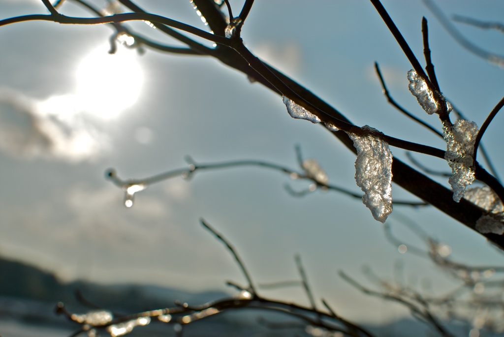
The range from the camera to the bare branch at (234, 255) is 0.396 meters.
The estimated depth of the ice chunk on branch at (374, 172) from the camera is 0.260 meters.
The range from the camera to pixel (464, 164) is 0.251 meters.
